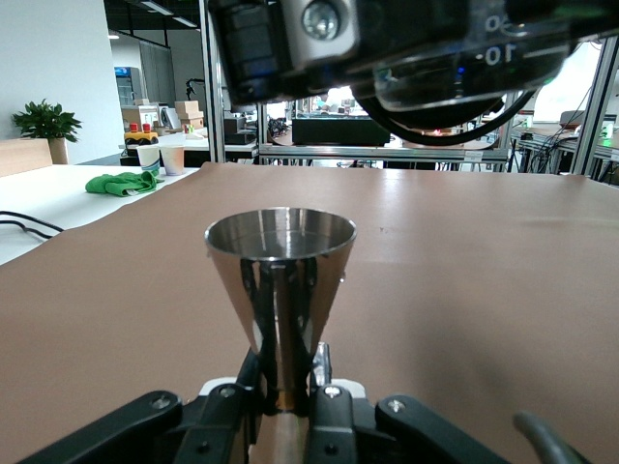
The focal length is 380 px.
depth reading for point x=505, y=174:
1163 mm
point x=444, y=195 depth estimate:
899 mm
real distance point x=136, y=249 to point x=505, y=174:
1077 mm
depth of point x=136, y=249:
559 mm
measured depth of point x=215, y=195:
876 mm
point x=264, y=57 range from camera:
146 mm
range to point x=308, y=279:
106 mm
